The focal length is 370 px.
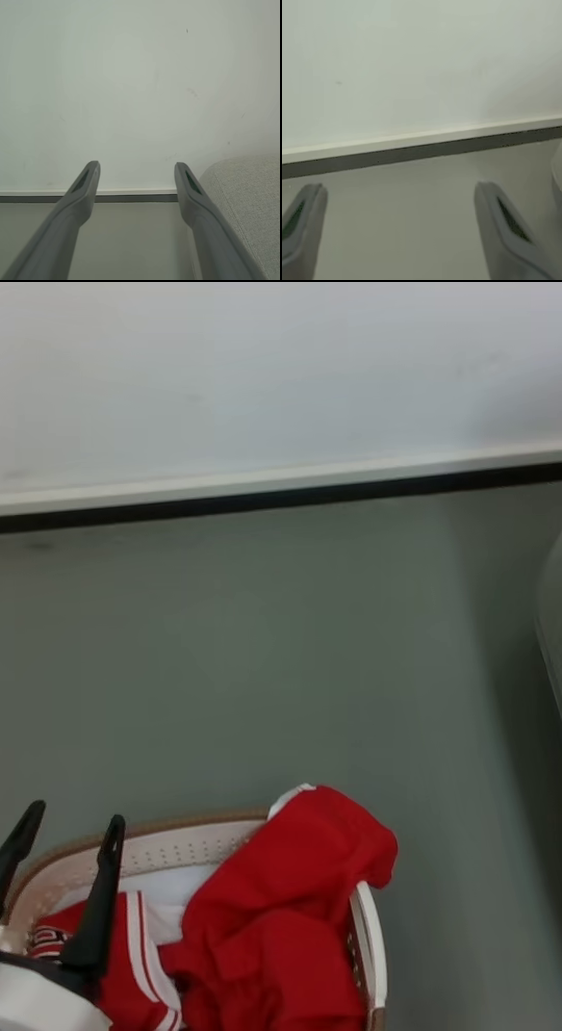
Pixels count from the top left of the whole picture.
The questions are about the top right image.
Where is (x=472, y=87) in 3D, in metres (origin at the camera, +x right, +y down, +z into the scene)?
(0.098, -0.103, 0.739)

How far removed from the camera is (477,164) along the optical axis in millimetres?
817

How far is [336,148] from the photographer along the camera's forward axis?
0.690 metres

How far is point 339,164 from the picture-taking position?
0.723 m

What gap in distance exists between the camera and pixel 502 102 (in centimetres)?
79.8

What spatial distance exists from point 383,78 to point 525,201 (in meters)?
0.368

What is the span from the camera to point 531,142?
905 millimetres

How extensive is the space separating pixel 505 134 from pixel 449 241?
31.9 centimetres

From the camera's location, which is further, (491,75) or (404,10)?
(491,75)

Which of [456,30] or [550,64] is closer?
[456,30]

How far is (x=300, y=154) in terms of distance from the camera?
0.666 m

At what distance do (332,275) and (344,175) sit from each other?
0.230 m

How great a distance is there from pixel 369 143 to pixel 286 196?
0.614 feet

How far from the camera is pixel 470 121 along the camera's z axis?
2.606 ft

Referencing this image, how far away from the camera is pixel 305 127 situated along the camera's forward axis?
65.1 centimetres

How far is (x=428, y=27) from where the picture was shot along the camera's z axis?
0.626 metres

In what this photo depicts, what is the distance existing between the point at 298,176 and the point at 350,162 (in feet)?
0.348

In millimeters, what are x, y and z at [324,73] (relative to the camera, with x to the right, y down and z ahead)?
(-161, -110, 605)

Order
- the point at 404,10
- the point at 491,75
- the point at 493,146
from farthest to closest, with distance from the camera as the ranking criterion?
the point at 493,146
the point at 491,75
the point at 404,10

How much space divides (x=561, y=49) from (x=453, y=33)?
0.818 feet

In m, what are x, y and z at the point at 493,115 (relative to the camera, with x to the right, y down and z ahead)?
(0.151, -0.051, 0.810)

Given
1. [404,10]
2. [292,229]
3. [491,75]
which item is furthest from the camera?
[491,75]

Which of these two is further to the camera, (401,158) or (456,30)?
(401,158)
